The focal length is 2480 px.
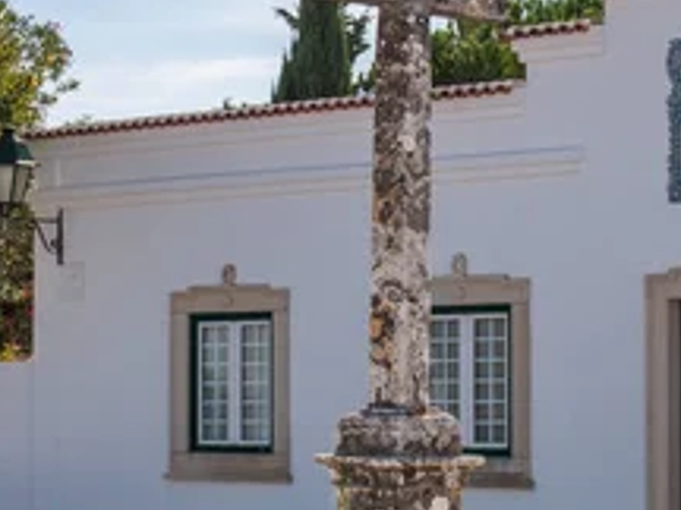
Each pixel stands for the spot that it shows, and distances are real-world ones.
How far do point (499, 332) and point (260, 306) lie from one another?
2175 millimetres

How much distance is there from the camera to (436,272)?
18.0 meters

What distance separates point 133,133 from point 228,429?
2.51 m

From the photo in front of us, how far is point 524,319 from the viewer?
17584mm

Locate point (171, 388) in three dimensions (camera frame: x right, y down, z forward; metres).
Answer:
(-1.33, 1.06, 19.56)

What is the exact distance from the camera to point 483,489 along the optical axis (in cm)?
1771

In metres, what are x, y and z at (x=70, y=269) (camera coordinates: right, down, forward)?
(-2.20, 0.12, 20.31)

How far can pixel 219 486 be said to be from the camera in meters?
19.1

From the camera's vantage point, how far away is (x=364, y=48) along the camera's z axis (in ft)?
118

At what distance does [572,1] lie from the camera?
110 ft

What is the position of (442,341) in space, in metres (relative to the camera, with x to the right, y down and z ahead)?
(0.75, 0.63, 18.07)

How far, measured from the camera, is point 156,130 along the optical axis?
19.7 metres

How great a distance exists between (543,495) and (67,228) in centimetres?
508

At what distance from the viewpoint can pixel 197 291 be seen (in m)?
19.5

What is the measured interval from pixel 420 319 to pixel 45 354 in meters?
11.7

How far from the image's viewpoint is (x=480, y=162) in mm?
17855

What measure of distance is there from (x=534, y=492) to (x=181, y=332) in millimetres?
3524

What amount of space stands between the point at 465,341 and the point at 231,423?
230 cm
